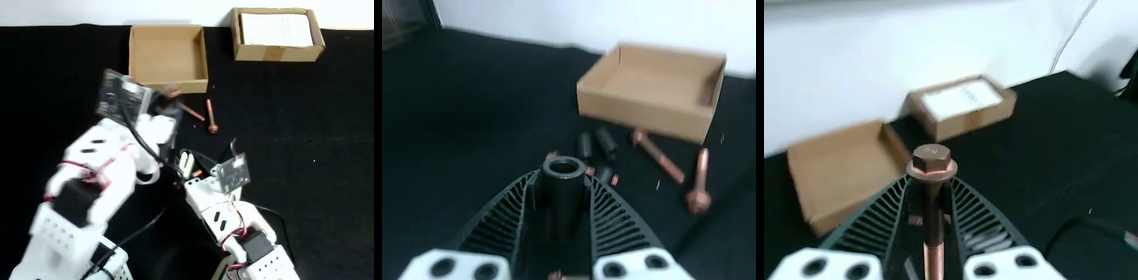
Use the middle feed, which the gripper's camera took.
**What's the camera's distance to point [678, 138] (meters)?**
Close to 0.291 meters.

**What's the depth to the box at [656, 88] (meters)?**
About 0.382 meters.

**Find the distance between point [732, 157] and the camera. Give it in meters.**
0.266 meters.

